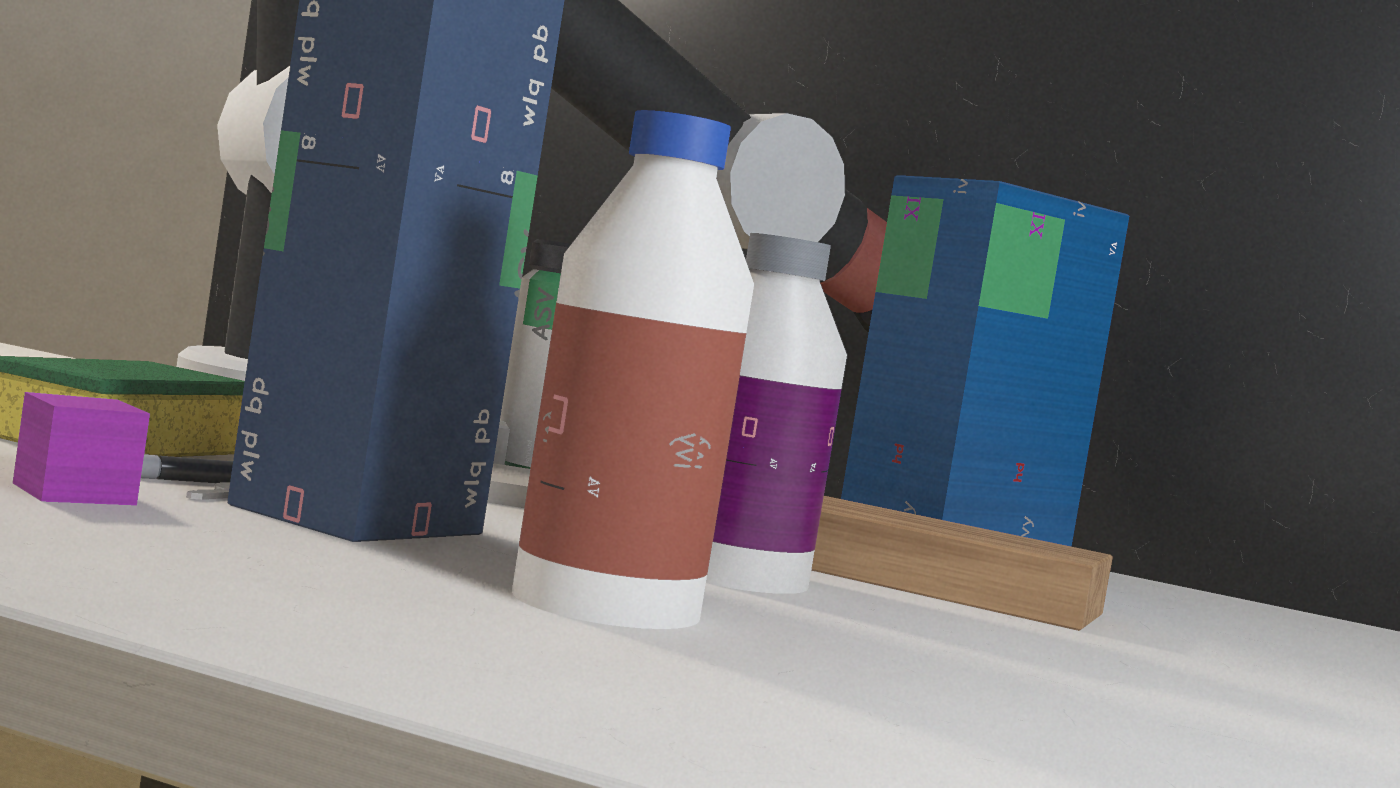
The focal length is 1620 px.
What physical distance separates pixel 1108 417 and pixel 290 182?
0.705 metres

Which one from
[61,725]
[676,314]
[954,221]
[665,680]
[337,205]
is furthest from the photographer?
[954,221]

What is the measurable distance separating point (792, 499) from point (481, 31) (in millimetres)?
196

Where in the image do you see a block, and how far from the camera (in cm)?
(962,564), 61.9 cm

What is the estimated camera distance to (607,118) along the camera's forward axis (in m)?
0.887

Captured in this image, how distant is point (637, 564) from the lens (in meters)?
0.480

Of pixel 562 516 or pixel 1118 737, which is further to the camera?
pixel 562 516

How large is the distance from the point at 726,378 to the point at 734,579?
11.0cm

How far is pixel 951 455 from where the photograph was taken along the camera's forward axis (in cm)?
68.1

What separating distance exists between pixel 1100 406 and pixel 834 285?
0.842ft

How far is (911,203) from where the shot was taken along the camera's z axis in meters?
0.712

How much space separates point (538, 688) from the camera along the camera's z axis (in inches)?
15.52

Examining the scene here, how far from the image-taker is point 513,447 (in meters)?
0.791

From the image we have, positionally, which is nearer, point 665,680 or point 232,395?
point 665,680

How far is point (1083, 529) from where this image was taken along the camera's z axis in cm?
112.8

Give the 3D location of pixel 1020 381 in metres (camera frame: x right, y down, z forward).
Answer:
(0.139, -0.005, 0.700)

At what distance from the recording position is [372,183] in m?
0.547

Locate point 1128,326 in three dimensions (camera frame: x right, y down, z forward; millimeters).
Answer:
(296, -47, 1117)
